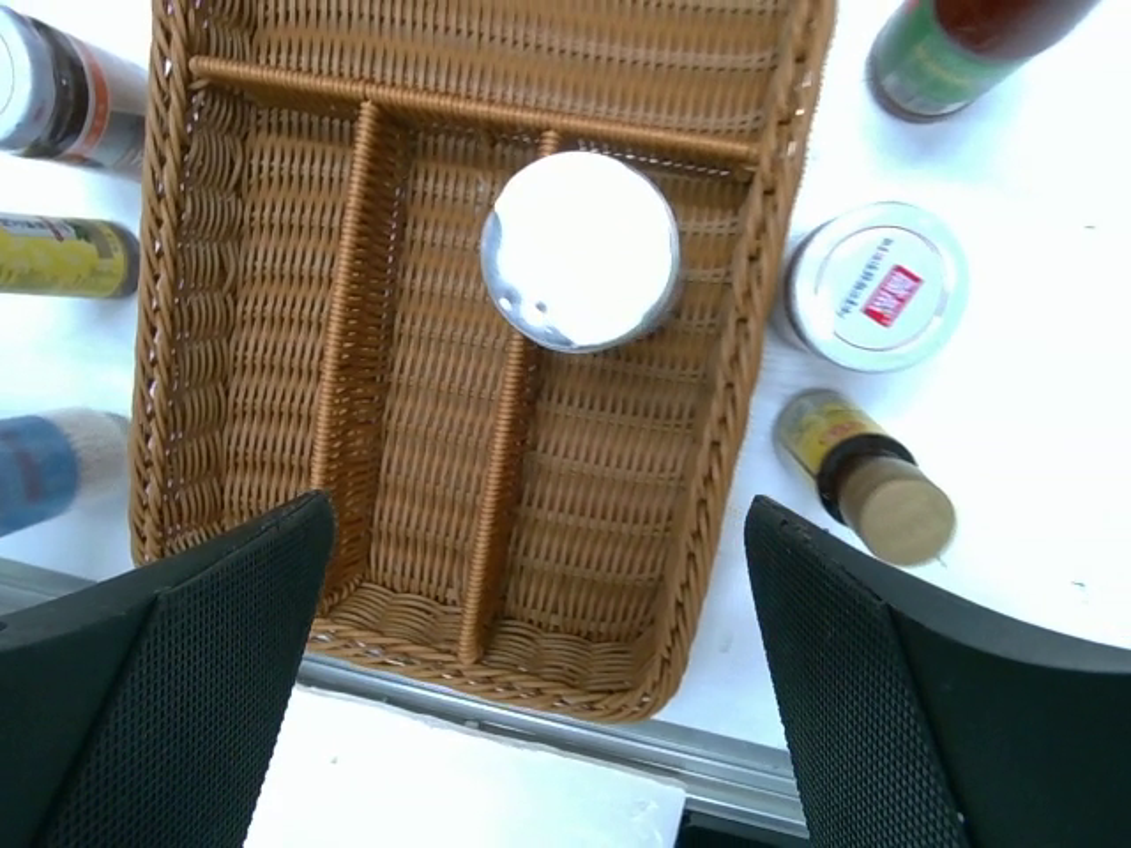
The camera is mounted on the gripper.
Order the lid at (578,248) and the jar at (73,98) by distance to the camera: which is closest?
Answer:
I'd say the lid.
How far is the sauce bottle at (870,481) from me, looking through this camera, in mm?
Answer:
I'd say 216 millimetres.
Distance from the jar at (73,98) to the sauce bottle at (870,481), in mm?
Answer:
Roughly 372 millimetres in a straight line.
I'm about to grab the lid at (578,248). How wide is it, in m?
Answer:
Roughly 0.059 metres.
